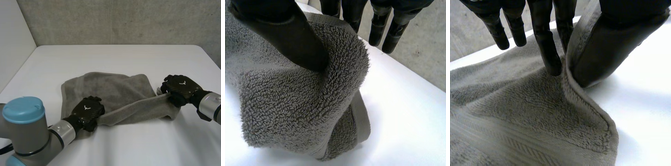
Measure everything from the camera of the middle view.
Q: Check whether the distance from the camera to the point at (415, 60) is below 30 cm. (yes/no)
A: No
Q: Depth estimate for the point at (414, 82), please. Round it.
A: 52 cm
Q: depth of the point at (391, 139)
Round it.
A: 28 cm
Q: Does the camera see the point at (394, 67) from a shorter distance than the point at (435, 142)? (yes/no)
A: No
